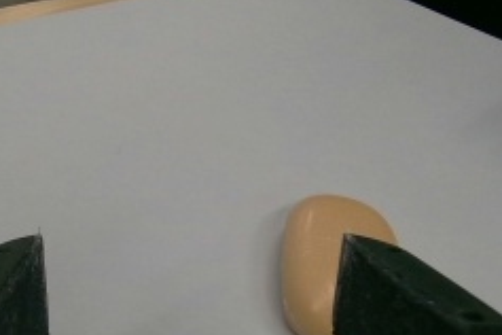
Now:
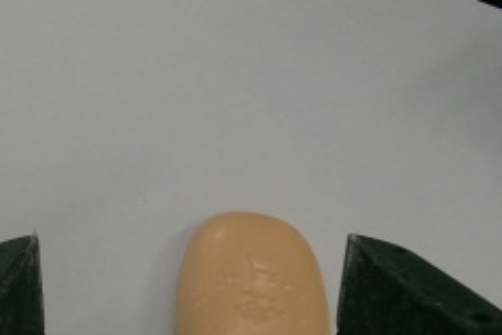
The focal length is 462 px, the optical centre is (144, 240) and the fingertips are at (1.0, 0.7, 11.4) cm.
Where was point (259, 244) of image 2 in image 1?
[345, 224]
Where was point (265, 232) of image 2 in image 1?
[351, 213]
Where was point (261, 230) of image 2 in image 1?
[347, 211]
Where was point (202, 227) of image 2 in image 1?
[297, 207]
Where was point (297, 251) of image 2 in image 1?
[379, 228]
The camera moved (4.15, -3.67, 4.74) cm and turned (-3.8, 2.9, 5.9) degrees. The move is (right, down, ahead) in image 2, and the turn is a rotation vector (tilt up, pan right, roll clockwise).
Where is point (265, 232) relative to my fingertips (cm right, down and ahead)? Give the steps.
Match in image 1: (351, 213)
Lens distortion: small
With the camera's turn undone = (351, 213) rotated by (3.8, -2.9, -5.9) degrees = (320, 163)
Parallax in y = 163 - 232 = -69 px
Pixels from centre = 163 - 240 = -77 px
Depth = (focal length * move down - pixels from centre * move ahead) / parallax = (462 * (-3.67) - (-77) * 4.74) / (-69) = (-1695.54 - (-364.98)) / (-69) = -1330.56 / (-69) = 19.3 cm
Right of the camera = (x - centre x) * depth / focal length = (265 - 144) * 19.3 / 462 = 5.1 cm
Down from the camera = (y - centre y) * depth / focal length = (232 - 240) * 19.3 / 462 = -0.3 cm
From the fingertips = (right, down, depth) - fingertips = (5.1, -0.3, 19.3) - (1.0, 0.7, 11.4) = (4.1, -1.0, 7.9) cm
If I closed now, would that point be between the fingertips? no
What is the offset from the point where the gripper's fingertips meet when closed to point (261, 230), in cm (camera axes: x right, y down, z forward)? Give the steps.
Match in image 1: (347, 211)
Lens distortion: small
With the camera's turn undone = (347, 211) rotated by (3.8, -2.9, -5.9) degrees = (316, 162)
Parallax in y = 162 - 230 = -68 px
Pixels from centre = 162 - 240 = -78 px
Depth = (focal length * move down - pixels from centre * move ahead) / parallax = (462 * (-3.67) - (-78) * 4.74) / (-68) = (-1695.54 - (-369.72)) / (-68) = -1325.82 / (-68) = 19.5 cm
Right of the camera = (x - centre x) * depth / focal length = (261 - 144) * 19.5 / 462 = 4.9 cm
Down from the camera = (y - centre y) * depth / focal length = (230 - 240) * 19.5 / 462 = -0.4 cm
From the fingertips = (right, down, depth) - fingertips = (4.9, -0.4, 19.5) - (1.0, 0.7, 11.4) = (3.9, -1.1, 8.1) cm
If I closed now, would that point be between the fingertips? no
